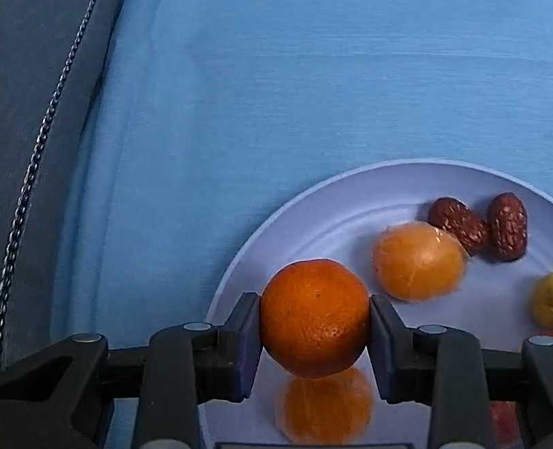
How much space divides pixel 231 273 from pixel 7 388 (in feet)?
0.46

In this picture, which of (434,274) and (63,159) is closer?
(434,274)

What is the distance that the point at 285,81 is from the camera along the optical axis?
29.9 cm

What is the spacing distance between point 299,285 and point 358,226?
10.3 cm

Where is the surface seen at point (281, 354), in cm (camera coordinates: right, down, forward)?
(0.1, 3.7, 14.0)

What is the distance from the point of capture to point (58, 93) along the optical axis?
261 mm

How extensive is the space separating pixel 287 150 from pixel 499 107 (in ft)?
0.44

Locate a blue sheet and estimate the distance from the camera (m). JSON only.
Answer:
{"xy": [401, 83], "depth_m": 0.294}

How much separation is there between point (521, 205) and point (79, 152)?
9.44 inches

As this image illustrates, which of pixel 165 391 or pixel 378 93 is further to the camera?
pixel 378 93

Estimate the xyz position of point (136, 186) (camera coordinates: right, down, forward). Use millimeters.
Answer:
(-75, -20, 262)

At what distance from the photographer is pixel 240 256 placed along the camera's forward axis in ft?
0.72

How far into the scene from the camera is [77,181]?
0.27m

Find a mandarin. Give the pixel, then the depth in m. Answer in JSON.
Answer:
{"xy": [316, 318], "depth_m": 0.138}

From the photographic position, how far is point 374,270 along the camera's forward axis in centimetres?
22.2

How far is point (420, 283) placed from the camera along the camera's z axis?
0.689 ft

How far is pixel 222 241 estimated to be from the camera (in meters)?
0.25

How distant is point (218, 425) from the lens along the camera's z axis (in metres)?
0.20

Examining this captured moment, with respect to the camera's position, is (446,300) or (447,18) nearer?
(446,300)

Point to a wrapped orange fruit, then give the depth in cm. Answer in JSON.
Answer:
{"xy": [327, 407], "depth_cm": 18.4}
